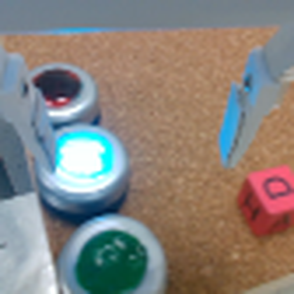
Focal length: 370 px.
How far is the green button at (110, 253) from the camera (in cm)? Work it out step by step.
Physical size ≈ 6.3 cm
Edges: (61, 253), (162, 253)
Size in the image = 162 - 61 = 101 px
Depth = focal length · physical size / size in the image = 370 · 6.3 / 101 = 23.1 cm
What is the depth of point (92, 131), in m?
0.278
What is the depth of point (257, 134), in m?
0.341
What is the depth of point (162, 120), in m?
0.343
